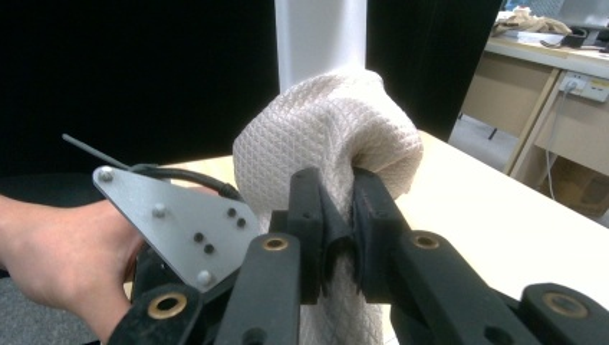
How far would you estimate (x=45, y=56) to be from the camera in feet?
2.132

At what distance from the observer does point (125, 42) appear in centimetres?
70.1

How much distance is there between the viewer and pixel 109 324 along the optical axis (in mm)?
156

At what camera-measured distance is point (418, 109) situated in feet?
4.364

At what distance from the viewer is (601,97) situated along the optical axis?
1.245 m

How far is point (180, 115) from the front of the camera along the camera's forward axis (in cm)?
83.2

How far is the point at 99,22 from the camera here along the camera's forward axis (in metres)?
0.663

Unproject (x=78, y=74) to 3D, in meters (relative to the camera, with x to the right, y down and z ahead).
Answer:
(-0.501, -0.222, 0.688)

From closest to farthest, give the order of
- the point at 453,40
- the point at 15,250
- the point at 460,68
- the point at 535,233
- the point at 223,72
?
the point at 15,250, the point at 535,233, the point at 223,72, the point at 453,40, the point at 460,68

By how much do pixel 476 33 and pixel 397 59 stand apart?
39.0 cm

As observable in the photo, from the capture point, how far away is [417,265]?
0.201ft

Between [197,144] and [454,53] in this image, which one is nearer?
[197,144]

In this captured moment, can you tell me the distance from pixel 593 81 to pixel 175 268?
1708 millimetres

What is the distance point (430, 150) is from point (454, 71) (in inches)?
35.49

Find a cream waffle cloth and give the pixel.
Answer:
(323, 130)

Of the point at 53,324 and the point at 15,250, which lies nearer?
the point at 15,250

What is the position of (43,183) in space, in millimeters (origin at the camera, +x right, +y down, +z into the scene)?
(-266, 10, 316)

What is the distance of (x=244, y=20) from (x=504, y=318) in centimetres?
87.4
